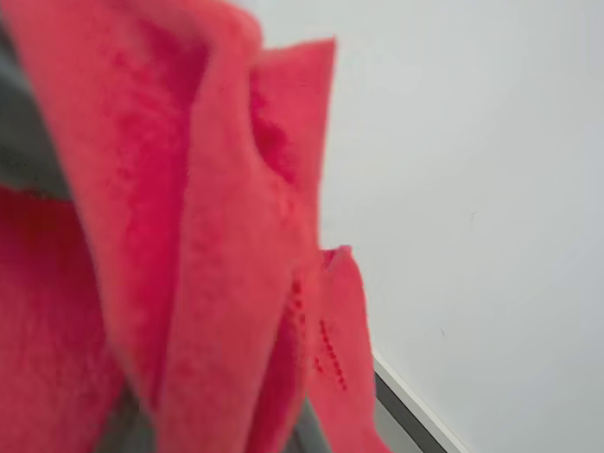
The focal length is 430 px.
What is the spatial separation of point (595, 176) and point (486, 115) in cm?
12.0

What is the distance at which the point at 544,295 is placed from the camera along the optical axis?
49.0 cm

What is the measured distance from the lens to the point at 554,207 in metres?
0.475

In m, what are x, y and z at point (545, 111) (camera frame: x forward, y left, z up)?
(0.470, -0.239, 0.113)

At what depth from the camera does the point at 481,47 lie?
0.501m

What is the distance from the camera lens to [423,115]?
1.794ft

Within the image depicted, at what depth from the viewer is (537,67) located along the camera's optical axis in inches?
18.51

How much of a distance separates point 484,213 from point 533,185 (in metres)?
0.055

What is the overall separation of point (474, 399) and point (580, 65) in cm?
37.9

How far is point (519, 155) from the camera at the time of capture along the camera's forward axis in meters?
0.490

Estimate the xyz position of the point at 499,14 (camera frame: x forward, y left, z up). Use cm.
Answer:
(48.6, -20.2, 22.0)

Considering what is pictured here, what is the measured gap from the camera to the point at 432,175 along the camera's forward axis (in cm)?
54.9

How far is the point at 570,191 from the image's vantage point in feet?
1.526

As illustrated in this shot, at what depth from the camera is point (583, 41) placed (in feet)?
1.458

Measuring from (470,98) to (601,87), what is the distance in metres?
0.117

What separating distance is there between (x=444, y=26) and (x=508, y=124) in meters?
0.135

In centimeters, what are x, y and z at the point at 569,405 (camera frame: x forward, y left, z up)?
(48.3, -27.7, -18.7)
